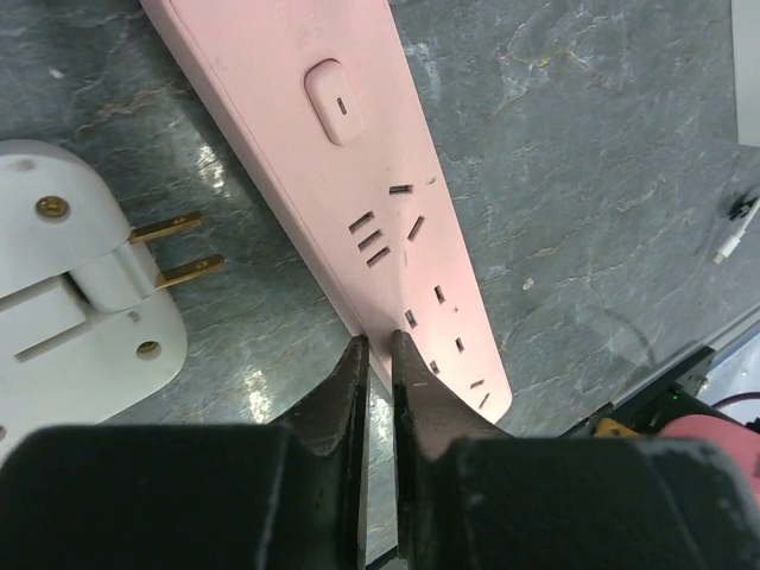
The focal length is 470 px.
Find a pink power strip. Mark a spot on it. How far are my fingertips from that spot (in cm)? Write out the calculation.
Where the fingertips would meet: at (381, 344), depth ≈ 14.9 cm
Pink power strip: at (304, 83), depth ≈ 9.7 cm
Forward = object depth − fingertip depth = 9.7 − 14.9 = -5.2 cm
Right of the fingertips ≈ -1.6 cm
Down from the fingertips ≈ -6.1 cm
Total distance = √(forward² + right² + down²) = √((-5.2)² + (-1.6)² + (-6.1)²) = 8.2 cm
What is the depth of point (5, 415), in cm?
10.2
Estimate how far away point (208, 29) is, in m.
0.084
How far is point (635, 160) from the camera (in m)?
0.242
